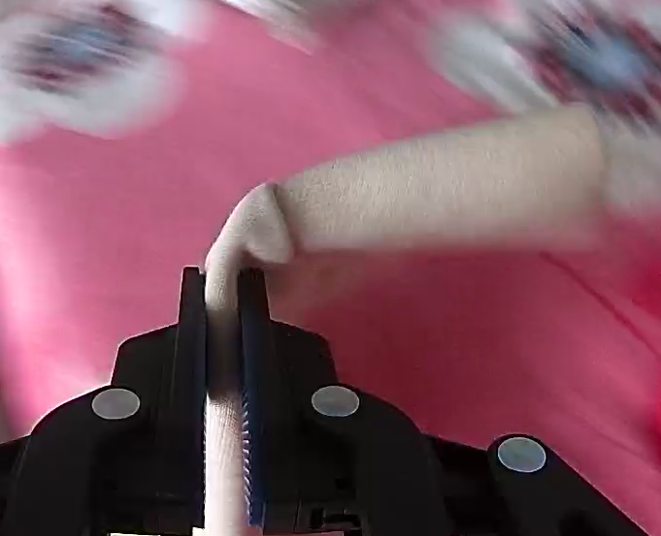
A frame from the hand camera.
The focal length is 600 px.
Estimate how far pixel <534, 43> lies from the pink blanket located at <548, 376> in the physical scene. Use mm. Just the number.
237

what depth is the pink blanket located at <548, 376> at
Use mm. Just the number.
239

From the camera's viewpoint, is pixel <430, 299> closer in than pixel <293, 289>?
nope

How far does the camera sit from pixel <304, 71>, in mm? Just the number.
381

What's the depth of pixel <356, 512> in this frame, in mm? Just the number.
73

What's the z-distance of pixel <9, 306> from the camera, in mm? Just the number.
320

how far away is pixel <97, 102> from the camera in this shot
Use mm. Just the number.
399

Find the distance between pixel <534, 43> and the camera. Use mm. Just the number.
368

